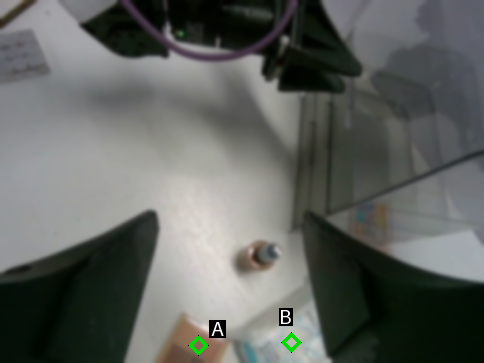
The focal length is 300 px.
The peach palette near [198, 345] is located 27.7 cm from the end effector's fingertips.
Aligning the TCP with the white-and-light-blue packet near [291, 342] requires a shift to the right.
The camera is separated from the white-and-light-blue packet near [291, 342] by 34.2 cm.
